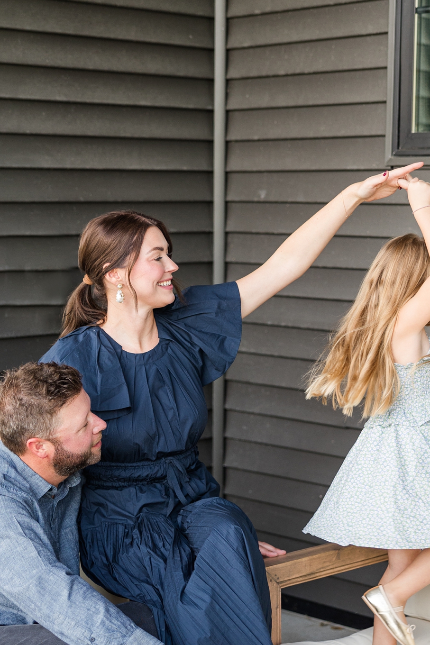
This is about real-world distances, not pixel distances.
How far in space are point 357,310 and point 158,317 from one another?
578 millimetres

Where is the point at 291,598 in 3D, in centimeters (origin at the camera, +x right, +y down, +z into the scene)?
(29, 106, 396)

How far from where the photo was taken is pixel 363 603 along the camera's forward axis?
368cm

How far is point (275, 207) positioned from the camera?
156 inches

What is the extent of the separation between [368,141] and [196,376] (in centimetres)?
125

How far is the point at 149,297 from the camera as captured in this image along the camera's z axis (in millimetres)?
2754

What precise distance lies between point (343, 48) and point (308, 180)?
0.47 metres

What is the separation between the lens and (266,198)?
13.1ft

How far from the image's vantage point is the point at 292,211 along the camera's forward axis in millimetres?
3897

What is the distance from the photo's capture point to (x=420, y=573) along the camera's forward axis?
2577 millimetres

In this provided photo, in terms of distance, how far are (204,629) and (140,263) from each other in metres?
0.96

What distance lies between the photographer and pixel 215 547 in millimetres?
2465

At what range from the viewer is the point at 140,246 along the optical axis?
9.02 ft

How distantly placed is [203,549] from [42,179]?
5.61 ft

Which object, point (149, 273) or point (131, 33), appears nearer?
point (149, 273)

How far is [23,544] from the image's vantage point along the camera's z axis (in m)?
2.18

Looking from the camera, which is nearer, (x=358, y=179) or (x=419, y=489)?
(x=419, y=489)

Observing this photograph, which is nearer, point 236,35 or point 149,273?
point 149,273

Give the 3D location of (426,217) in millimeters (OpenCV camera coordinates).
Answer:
(505, -249, 2524)

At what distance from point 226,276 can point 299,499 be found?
3.05ft

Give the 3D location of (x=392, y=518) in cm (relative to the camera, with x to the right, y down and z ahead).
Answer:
(44, 48, 256)
